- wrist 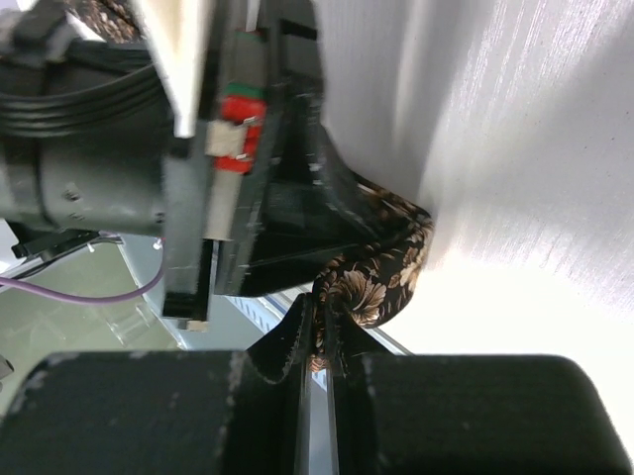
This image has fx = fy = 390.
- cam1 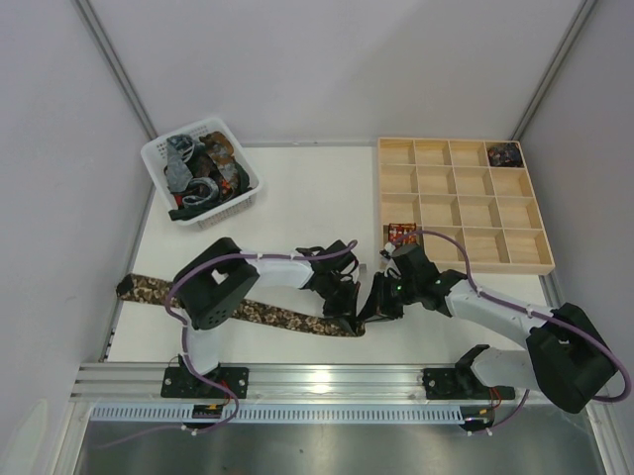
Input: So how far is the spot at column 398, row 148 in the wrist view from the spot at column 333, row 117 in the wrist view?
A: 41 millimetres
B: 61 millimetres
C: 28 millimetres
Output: A
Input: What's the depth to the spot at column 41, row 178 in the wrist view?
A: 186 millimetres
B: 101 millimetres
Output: B
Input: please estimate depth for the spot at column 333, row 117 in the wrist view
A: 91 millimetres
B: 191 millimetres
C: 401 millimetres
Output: B
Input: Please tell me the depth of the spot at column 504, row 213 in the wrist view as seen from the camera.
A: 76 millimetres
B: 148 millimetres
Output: B
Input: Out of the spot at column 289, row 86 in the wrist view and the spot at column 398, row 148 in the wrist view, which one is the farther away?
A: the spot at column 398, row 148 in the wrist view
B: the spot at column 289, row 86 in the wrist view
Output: A
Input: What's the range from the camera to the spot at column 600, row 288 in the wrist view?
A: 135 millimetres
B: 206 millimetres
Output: A
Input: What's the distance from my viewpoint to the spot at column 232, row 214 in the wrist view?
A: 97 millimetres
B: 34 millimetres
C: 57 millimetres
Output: A
